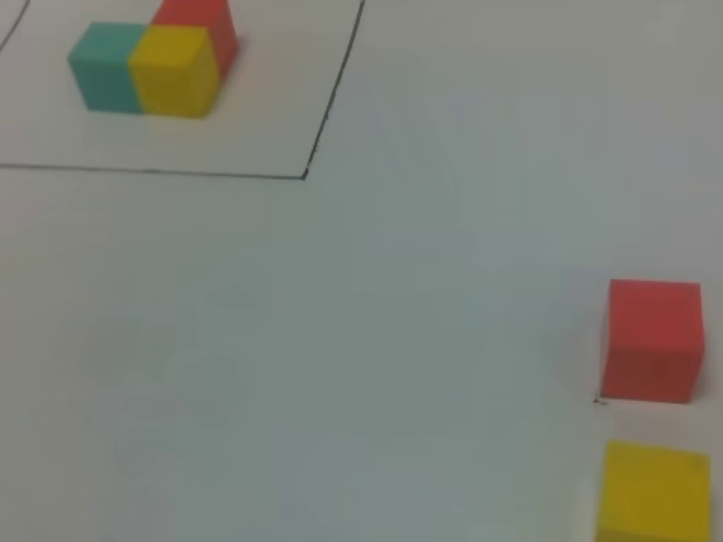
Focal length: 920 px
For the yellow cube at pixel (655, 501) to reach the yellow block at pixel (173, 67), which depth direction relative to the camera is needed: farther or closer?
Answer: farther
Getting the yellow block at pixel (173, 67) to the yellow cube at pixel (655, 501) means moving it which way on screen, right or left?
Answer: right
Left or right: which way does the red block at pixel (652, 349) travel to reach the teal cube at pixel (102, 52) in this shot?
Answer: left
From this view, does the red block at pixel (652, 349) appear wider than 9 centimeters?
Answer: no
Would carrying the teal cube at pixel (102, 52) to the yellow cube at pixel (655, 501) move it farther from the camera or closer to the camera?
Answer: closer
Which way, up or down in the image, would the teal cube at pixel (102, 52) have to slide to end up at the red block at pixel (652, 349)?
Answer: down
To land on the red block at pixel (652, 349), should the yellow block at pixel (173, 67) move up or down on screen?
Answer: down
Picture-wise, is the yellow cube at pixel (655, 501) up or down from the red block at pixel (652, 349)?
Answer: down
